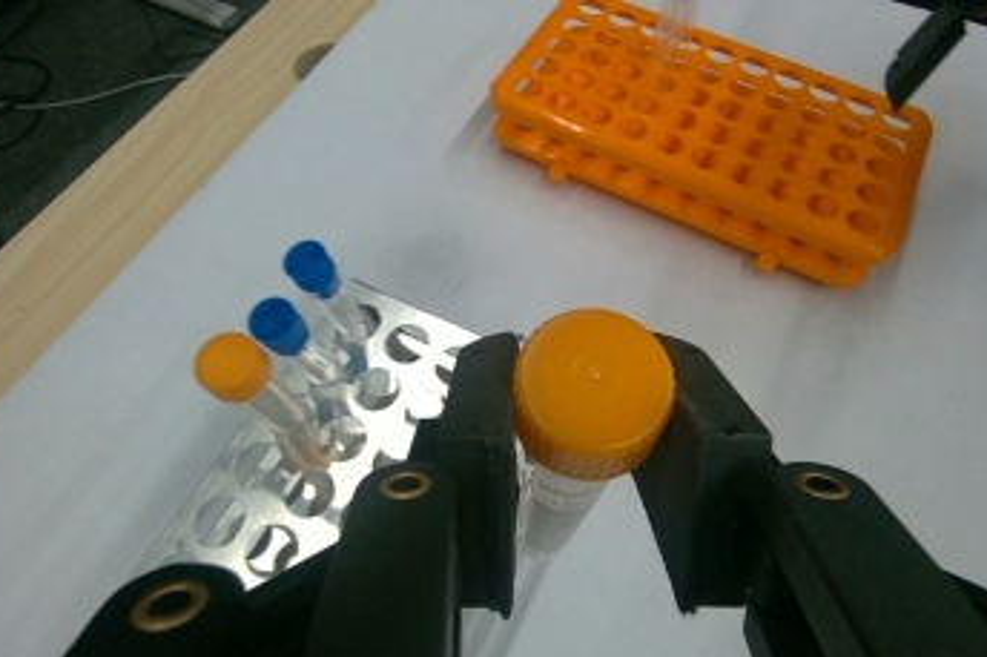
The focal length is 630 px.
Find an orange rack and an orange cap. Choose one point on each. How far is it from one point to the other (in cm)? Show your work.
Orange rack: at (758, 150), depth ≈ 35.8 cm
Orange cap: at (592, 385), depth ≈ 9.0 cm
Difference in the image plane ≈ 17.4 cm
Depth difference = 35.8 − 9.0 = 26.8 cm
Distance = √(difference in the image plane² + depth difference²) = √(17.4² + 26.8²) = 32.0 cm
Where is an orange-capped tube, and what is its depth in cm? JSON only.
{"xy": [233, 371], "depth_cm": 19.3}
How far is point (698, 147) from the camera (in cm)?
34.9
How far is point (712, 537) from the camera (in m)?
0.078
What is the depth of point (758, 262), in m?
0.356
